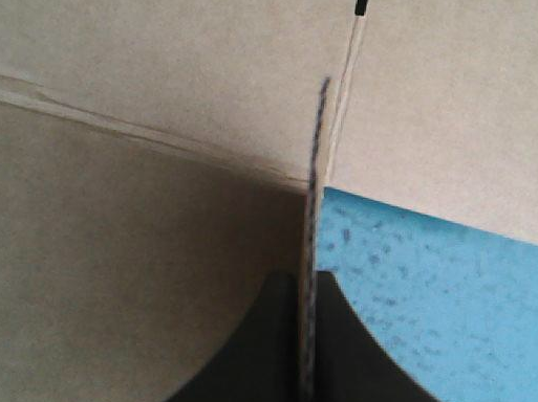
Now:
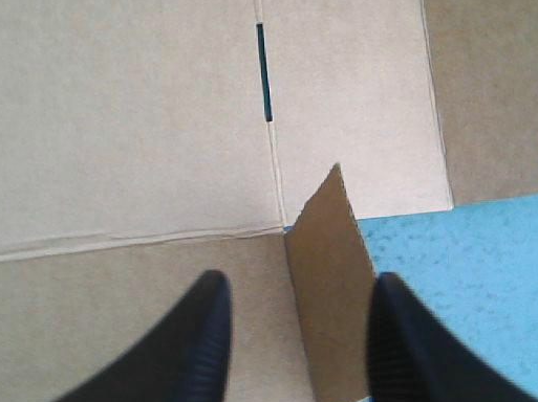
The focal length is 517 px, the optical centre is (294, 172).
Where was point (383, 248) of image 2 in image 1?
[387, 249]
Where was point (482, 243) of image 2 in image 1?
[509, 287]
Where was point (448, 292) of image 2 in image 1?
[445, 334]
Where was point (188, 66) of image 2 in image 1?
out of view
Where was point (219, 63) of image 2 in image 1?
out of view
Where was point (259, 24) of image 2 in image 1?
out of view
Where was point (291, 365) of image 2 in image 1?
hidden
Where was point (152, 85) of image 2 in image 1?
out of view
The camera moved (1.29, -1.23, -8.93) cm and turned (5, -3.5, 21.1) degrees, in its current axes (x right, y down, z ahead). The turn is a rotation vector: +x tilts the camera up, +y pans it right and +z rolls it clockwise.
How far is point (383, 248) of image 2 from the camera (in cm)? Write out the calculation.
Match in image 1: (387, 249)
Lens distortion: small
Corrected for the turn = (387, 249) rotated by (-5, 3.5, -21.1) degrees = (451, 250)
Shift in x = 451 - 383 = 68 px
Pixels from centre = 451 - 294 = 157 px
Depth = (focal length · move right - pixels from centre · move ahead) / shift = (517 · 1.29 - 157 · (-8.93)) / 68 = (666.93 - (-1402.01)) / 68 = 2068.94 / 68 = 30.4 cm
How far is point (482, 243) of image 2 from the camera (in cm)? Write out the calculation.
Match in image 1: (509, 287)
Lens distortion: small
Corrected for the turn = (509, 287) rotated by (-5, 3.5, -21.1) degrees = (588, 243)
Shift in x = 588 - 482 = 106 px
Pixels from centre = 588 - 294 = 294 px
Depth = (focal length · move right - pixels from centre · move ahead) / shift = (517 · 1.29 - 294 · (-8.93)) / 106 = (666.93 - (-2625.42)) / 106 = 3292.35 / 106 = 31.1 cm
